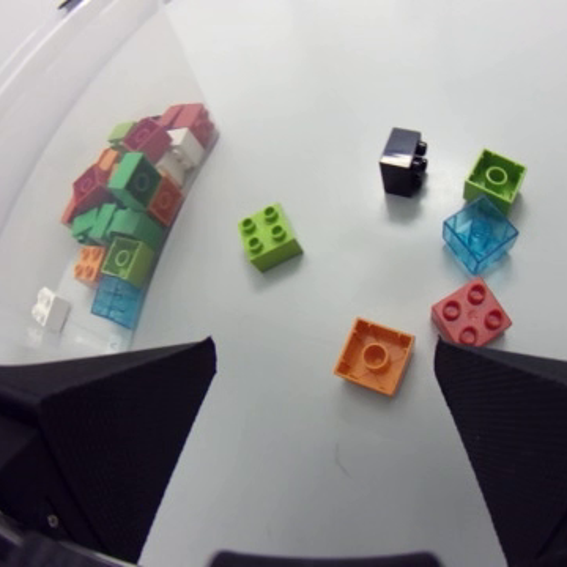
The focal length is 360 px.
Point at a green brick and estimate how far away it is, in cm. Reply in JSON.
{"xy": [266, 230], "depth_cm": 22.0}
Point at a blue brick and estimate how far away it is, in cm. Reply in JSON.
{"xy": [481, 233], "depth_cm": 18.2}
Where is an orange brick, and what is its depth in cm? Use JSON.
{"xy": [372, 363], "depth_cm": 17.8}
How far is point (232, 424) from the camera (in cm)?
19.1
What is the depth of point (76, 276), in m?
0.180
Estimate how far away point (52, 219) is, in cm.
15.7
